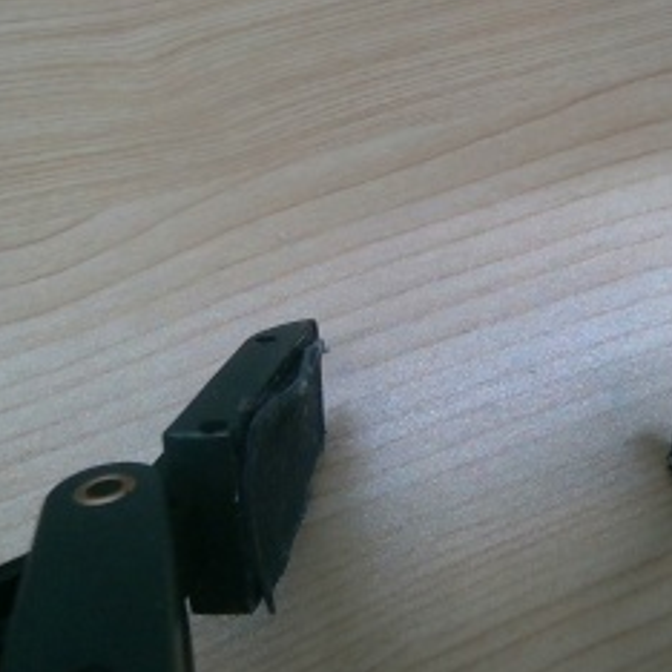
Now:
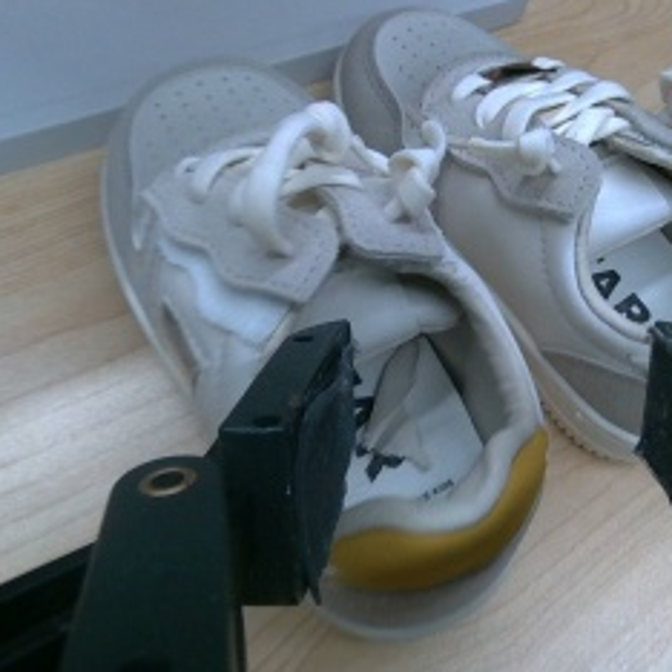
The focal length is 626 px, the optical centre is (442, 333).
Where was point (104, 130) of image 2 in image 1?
out of view
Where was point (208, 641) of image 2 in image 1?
on the gripper
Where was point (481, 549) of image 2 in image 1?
out of view
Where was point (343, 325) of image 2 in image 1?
on the gripper
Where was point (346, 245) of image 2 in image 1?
out of view
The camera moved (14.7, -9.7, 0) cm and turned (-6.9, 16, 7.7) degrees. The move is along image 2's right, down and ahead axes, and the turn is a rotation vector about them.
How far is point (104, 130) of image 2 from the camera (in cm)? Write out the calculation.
Same point in image 1: out of view, so can't triangulate
Depth ~ 19.1 cm
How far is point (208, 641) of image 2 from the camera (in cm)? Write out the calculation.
Same point in image 1: it moves with the camera, so can't triangulate
Depth ~ 4.8 cm
